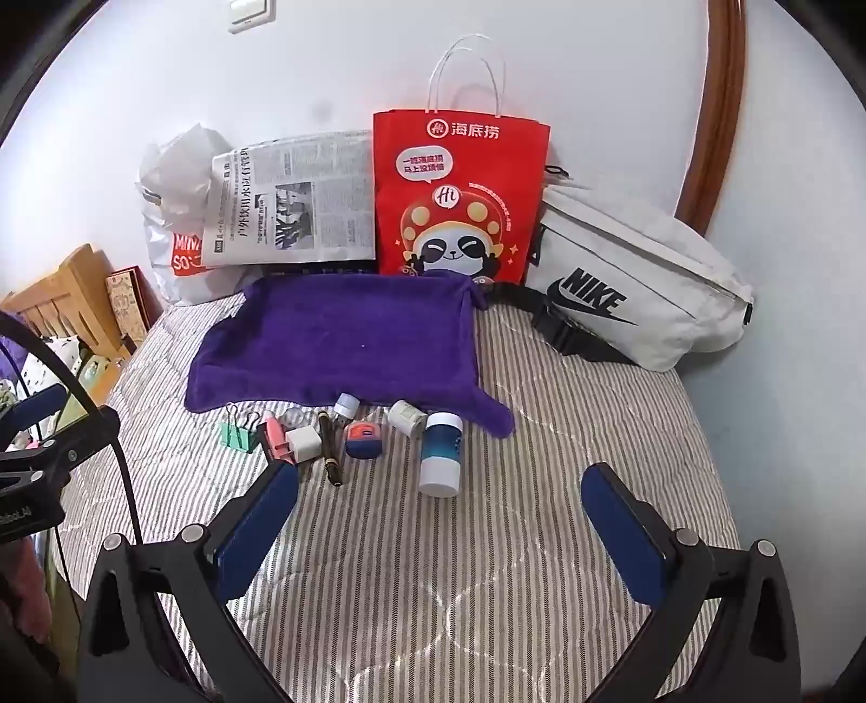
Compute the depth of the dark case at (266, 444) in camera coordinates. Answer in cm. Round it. 31 cm
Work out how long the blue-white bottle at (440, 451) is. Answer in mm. 80 mm
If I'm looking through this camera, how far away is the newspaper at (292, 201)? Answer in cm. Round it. 41 cm
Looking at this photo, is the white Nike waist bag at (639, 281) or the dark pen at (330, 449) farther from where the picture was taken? the white Nike waist bag
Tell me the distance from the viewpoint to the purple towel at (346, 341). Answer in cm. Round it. 42 cm
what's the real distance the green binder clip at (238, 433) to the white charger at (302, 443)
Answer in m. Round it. 0.09 m
